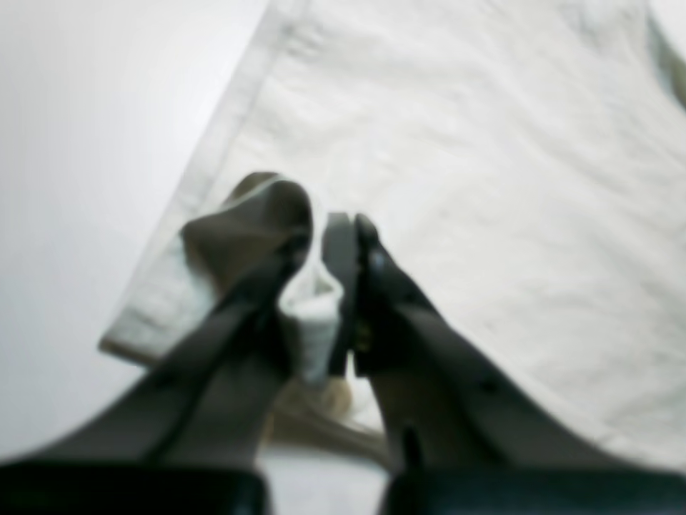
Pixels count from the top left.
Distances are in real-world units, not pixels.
line length point (x=518, y=101) to point (x=18, y=247): 269 millimetres
distance camera to point (x=18, y=247): 141 millimetres
point (x=196, y=287) camera depth: 161 millimetres
point (x=669, y=251) depth from viewpoint: 286 millimetres
point (x=518, y=101) distance to camera: 244 millimetres
